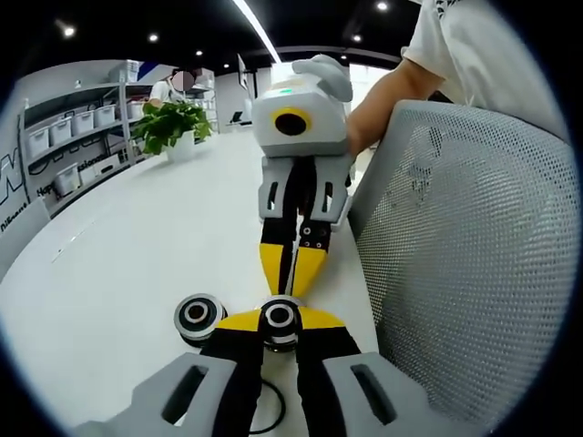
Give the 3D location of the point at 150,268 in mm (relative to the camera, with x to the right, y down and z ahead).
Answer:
(-170, 57, 188)

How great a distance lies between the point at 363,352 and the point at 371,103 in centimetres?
31.0

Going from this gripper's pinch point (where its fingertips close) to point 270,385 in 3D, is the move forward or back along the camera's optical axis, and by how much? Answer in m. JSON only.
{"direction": "back", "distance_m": 0.023}

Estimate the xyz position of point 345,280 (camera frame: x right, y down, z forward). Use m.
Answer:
(0.053, 0.055, 0.170)

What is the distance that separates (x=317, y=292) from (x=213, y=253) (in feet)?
0.42

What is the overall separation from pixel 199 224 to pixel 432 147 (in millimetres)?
318

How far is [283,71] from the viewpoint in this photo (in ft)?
12.76

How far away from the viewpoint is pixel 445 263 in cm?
11.2

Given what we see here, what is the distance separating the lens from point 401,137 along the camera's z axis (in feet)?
0.65

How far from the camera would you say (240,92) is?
4.01 meters

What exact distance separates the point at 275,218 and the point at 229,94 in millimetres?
5319

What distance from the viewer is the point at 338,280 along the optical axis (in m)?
0.17

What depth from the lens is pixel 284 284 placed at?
15.6 cm

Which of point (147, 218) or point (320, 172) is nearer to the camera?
point (320, 172)

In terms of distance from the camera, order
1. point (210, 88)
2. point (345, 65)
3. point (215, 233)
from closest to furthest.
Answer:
1. point (215, 233)
2. point (210, 88)
3. point (345, 65)

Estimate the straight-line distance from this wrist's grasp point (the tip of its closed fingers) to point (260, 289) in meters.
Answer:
0.06

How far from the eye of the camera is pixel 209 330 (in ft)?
0.37

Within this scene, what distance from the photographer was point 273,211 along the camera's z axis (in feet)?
0.54

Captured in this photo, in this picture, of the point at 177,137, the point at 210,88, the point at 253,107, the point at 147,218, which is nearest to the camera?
the point at 253,107

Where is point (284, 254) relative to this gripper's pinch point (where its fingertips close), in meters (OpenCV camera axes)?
(-0.007, -0.032, 0.040)

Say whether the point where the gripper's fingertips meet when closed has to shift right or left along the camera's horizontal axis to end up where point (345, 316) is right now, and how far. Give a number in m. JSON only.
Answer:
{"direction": "right", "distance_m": 0.042}

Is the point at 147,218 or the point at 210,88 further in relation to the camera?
the point at 210,88

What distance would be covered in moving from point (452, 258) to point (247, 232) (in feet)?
0.74

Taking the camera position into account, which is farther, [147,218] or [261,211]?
[147,218]

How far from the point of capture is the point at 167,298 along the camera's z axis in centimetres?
15.4

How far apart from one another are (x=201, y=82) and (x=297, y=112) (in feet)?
14.33

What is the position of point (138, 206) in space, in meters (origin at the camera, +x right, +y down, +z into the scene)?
(-0.352, -0.037, 0.352)
